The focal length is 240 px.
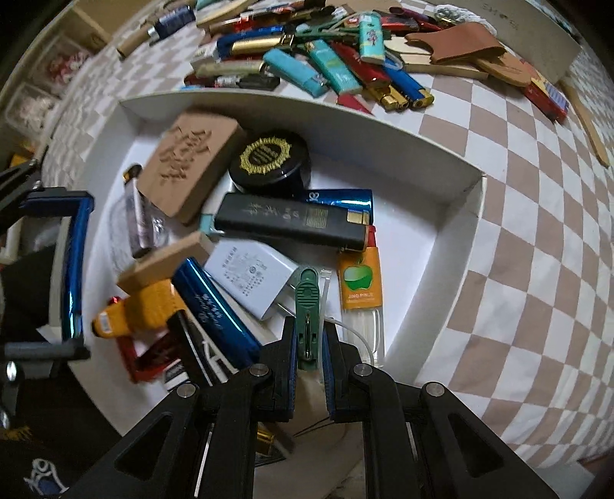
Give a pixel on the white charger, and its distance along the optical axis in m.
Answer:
(251, 282), 0.119 m

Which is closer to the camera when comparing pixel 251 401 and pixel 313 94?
pixel 251 401

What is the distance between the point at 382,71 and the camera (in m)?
0.136

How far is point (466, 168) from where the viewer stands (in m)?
0.086

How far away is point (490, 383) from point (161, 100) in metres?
0.320

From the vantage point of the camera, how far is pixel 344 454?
11.5cm

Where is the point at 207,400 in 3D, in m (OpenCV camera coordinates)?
(-0.035, 0.046, 0.065)

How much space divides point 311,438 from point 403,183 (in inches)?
6.56

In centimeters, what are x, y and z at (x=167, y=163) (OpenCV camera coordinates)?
(-9.7, -6.9, 13.0)

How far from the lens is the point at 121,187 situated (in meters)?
0.180

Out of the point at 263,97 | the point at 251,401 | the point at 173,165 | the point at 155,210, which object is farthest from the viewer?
the point at 155,210

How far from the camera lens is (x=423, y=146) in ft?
0.296

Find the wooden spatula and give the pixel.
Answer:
[589, 126]

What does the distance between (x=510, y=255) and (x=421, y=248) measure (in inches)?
2.80

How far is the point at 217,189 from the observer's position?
0.142 metres

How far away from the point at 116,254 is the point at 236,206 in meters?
0.150

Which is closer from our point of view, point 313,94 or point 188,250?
point 188,250

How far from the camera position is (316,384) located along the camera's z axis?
0.125 meters

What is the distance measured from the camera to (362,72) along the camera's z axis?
13.9 cm
